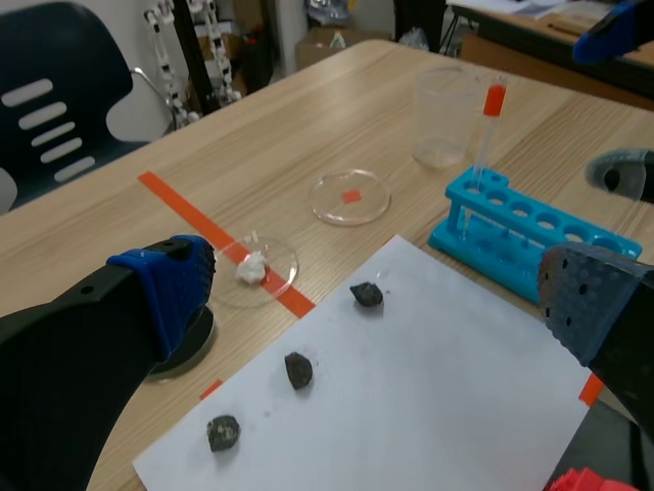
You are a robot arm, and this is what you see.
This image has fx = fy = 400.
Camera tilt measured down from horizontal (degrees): 46
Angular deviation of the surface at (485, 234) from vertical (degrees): 83
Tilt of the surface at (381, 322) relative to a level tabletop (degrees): 0
